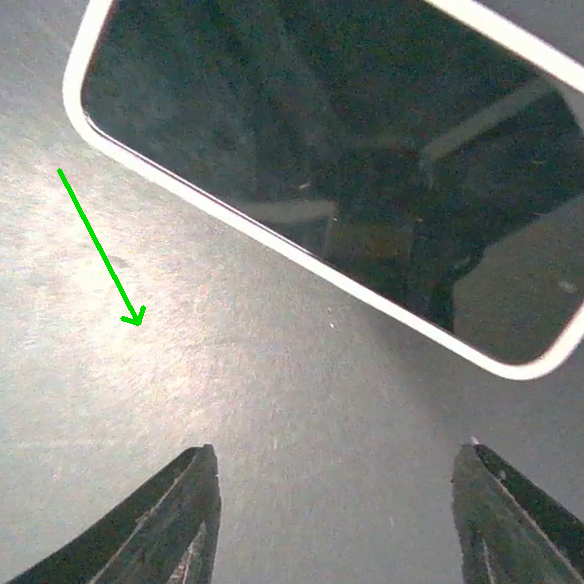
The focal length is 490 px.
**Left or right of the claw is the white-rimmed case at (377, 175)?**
Right

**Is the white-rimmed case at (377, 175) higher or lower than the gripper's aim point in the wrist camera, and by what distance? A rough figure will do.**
2in up

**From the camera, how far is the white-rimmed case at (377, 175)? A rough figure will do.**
Approximately 5in

